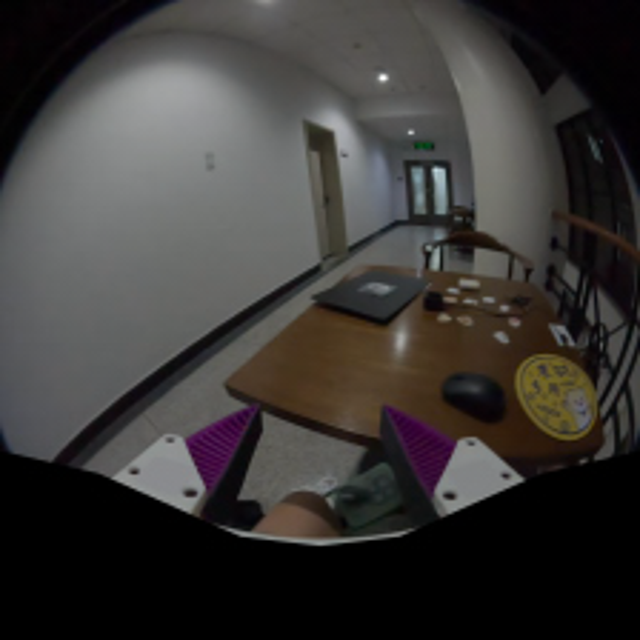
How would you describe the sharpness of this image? slightly blurry, low resolution
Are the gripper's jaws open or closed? wide open
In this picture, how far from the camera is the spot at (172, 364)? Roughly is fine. 164 centimetres
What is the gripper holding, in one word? nothing
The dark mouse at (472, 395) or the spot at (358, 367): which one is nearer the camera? The dark mouse
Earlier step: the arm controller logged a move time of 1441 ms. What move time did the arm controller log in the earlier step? 1441 ms
